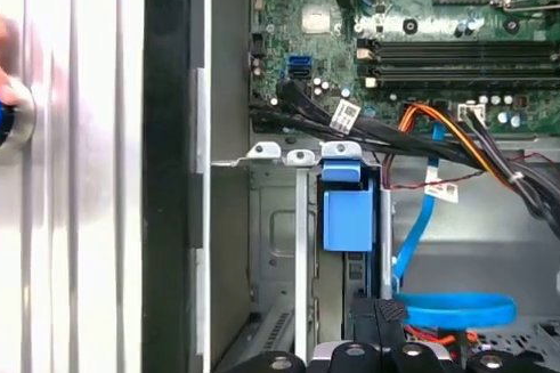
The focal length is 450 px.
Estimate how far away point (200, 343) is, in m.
0.192
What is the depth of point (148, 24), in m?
0.187
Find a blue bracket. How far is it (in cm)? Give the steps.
Location: (347, 209)
Edges: (348, 159), (348, 251)
Apparent span = 251 - 159 = 92 px
True span ~ 4.1 cm
Depth = focal length * true span / apparent span = 450 * 4.1 / 92 = 20.1 cm
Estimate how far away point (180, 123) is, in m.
0.187
